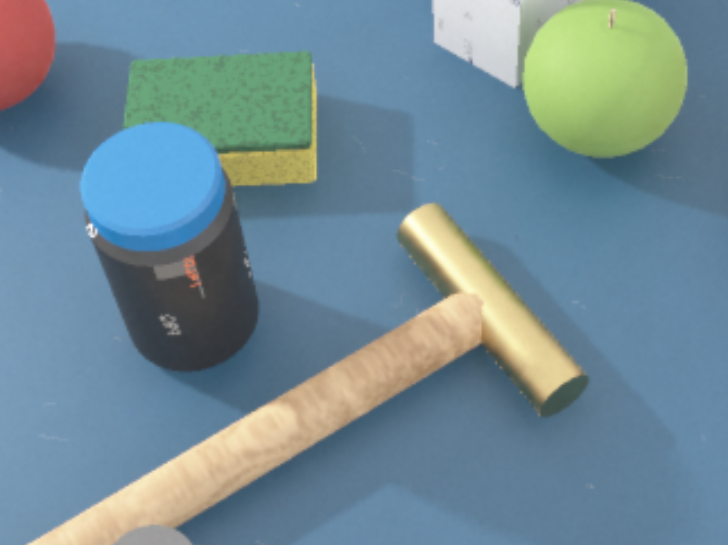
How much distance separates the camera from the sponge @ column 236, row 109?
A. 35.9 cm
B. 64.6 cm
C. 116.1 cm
B. 64.6 cm

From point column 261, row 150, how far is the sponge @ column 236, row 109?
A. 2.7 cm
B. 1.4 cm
A. 2.7 cm

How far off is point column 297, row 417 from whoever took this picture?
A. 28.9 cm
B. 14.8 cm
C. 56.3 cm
C. 56.3 cm

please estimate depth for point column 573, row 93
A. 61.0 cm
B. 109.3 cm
A. 61.0 cm

